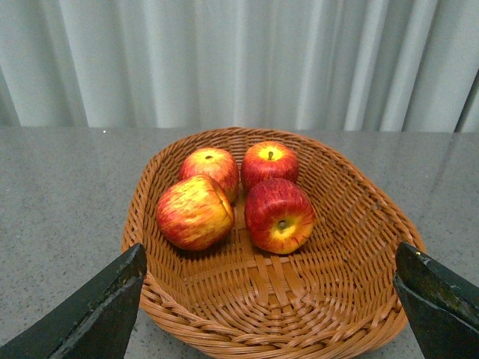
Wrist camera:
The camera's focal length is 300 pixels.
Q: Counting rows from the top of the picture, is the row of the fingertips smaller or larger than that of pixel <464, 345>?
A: Smaller.
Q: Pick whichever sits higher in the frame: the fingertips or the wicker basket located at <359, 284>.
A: The fingertips.
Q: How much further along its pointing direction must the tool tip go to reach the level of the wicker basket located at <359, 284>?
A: About 100 millimetres.
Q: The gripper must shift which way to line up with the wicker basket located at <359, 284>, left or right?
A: Right.
